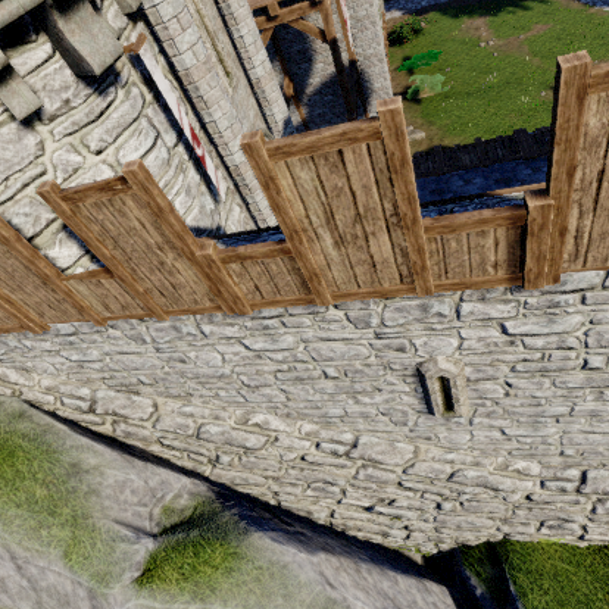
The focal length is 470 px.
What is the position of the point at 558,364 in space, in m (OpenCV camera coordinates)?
(2.86, 0.63, 5.85)

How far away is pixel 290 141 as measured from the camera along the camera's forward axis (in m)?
3.37

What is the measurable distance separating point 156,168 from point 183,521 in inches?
231

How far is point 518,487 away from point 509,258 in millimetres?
6162

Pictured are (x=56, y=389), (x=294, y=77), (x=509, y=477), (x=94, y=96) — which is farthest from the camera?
(x=294, y=77)

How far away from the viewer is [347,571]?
9295mm

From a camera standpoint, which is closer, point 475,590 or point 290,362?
point 290,362

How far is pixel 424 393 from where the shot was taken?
6.78 metres

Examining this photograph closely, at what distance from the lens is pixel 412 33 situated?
1073 inches

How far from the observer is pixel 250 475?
9.39 meters

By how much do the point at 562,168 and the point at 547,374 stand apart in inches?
132

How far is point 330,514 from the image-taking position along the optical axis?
1073cm

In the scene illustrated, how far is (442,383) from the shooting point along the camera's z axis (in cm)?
645

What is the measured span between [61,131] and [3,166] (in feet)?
2.55

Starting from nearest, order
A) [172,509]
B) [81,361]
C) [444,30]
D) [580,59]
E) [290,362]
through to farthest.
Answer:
[580,59] → [290,362] → [81,361] → [172,509] → [444,30]

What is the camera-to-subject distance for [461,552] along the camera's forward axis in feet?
37.0

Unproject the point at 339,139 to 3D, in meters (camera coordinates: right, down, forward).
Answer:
(0.24, -1.20, 3.33)

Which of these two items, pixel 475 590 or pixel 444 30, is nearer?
pixel 475 590

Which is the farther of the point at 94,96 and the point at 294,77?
the point at 294,77

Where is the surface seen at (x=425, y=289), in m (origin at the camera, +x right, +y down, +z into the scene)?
(1.15, -0.18, 4.73)

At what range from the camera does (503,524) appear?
1025 cm

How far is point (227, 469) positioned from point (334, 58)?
1191 cm

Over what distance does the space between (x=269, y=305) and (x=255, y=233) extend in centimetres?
112
